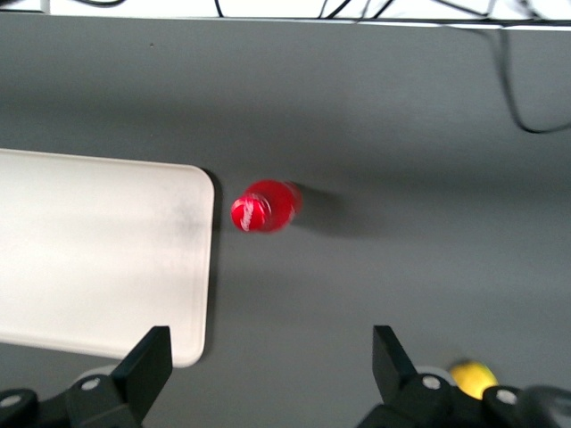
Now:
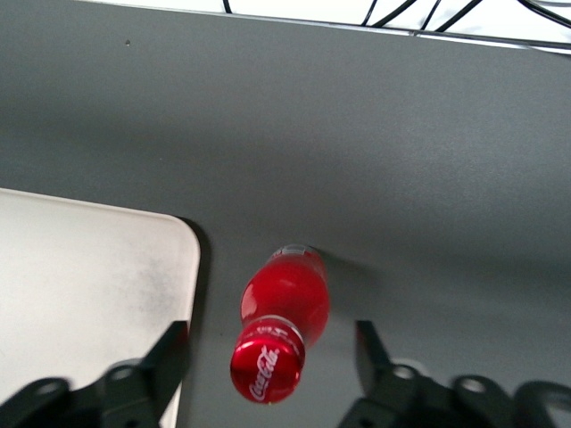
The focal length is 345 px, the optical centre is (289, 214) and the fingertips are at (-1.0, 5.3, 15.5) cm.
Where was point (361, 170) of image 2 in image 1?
[323, 125]
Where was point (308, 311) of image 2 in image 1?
[279, 205]
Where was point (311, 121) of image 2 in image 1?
[285, 92]
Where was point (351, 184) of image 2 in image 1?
[317, 135]
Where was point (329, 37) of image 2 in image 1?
[294, 29]
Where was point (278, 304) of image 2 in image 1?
[257, 190]
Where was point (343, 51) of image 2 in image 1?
[305, 38]
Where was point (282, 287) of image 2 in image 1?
[262, 187]
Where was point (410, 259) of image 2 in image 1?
[363, 185]
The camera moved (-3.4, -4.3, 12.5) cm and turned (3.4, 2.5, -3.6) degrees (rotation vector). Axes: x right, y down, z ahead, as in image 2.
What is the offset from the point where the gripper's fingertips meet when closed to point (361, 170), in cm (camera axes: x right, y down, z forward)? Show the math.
Same point in image 1: (323, 125)
Lens distortion: small
Without the rotation = (323, 125) rotated by (-3.4, -2.5, 3.6) degrees = (312, 149)
Parallax in x = 312 - 361 = -49 px
Pixels from centre = 312 - 289 = 23 px
Depth = (focal length * move right - pixels from centre * move ahead) / parallax = (345 * (-3.4) - 23 * 12.5) / (-49) = (-1173 - 287.5) / (-49) = -1460.5 / (-49) = 29.8 cm
Right of the camera = (x - centre x) * depth / focal length = (361 - 289) * 29.8 / 345 = 6.2 cm
Down from the camera = (y - centre y) * depth / focal length = (170 - 214) * 29.8 / 345 = -3.8 cm
From the fingertips = (right, down, depth) - fingertips = (6.2, -3.8, 29.8) - (-1.0, 5.3, 15.5) = (7.2, -9.1, 14.3) cm
Would the fingertips close on that exact spot? no
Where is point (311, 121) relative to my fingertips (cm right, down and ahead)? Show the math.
Same point in image 1: (285, 92)
Lens distortion: small
Without the rotation = (285, 92) rotated by (-3.4, -2.5, 3.6) degrees = (277, 114)
Parallax in x = 277 - 311 = -34 px
Pixels from centre = 277 - 289 = -12 px
Depth = (focal length * move right - pixels from centre * move ahead) / parallax = (345 * (-3.4) - (-12) * 12.5) / (-34) = (-1173 - (-150)) / (-34) = -1023 / (-34) = 30.1 cm
Right of the camera = (x - centre x) * depth / focal length = (311 - 289) * 30.1 / 345 = 1.9 cm
Down from the camera = (y - centre y) * depth / focal length = (121 - 214) * 30.1 / 345 = -8.1 cm
From the fingertips = (right, down, depth) - fingertips = (1.9, -8.1, 30.1) - (-1.0, 5.3, 15.5) = (2.9, -13.4, 14.6) cm
Would the fingertips close on that exact spot? no
